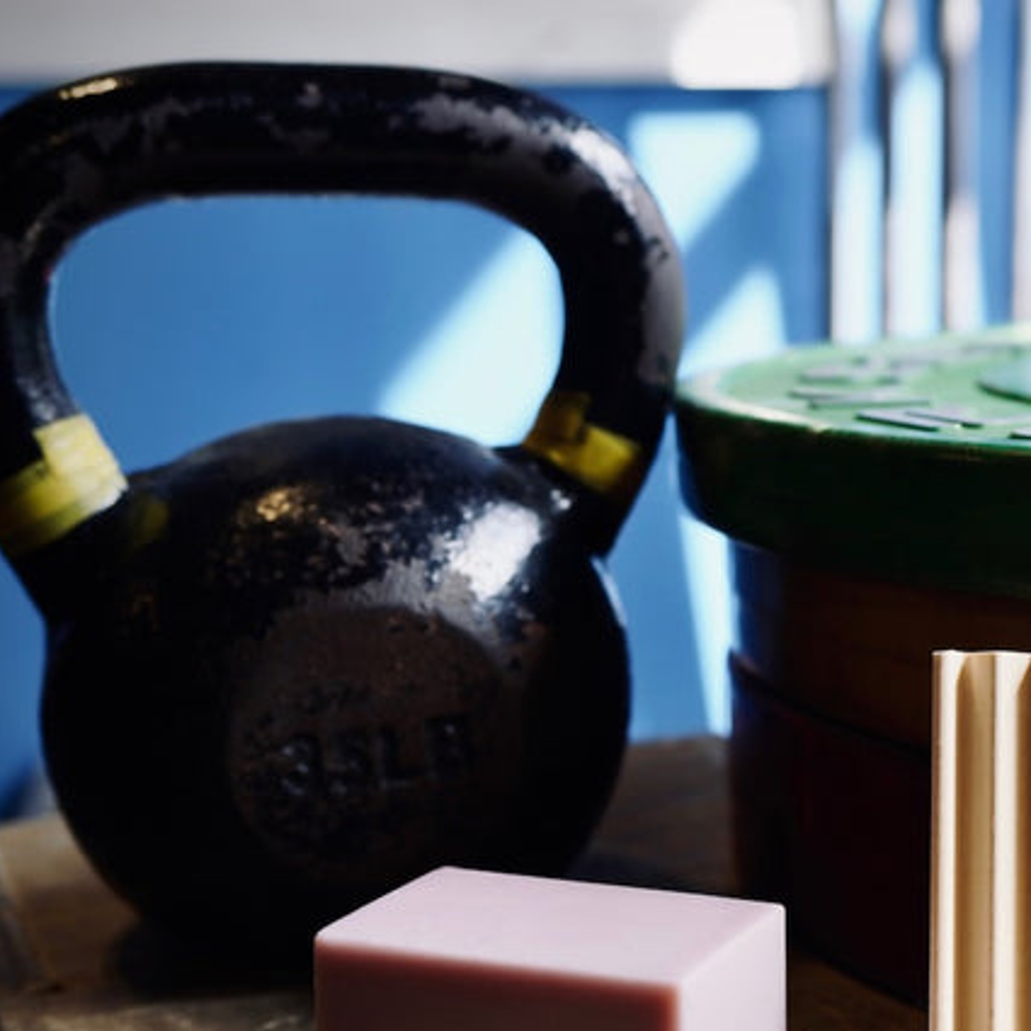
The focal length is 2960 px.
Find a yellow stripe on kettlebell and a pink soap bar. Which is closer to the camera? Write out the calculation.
Yellow stripe on kettlebell: at (52, 488), depth ≈ 74.4 cm
Pink soap bar: at (551, 1000), depth ≈ 62.5 cm
Comparison: 62.5 < 74.4
Closer to the camera: pink soap bar
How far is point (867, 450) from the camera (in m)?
0.709
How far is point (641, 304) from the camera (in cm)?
79.6
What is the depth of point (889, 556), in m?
0.711
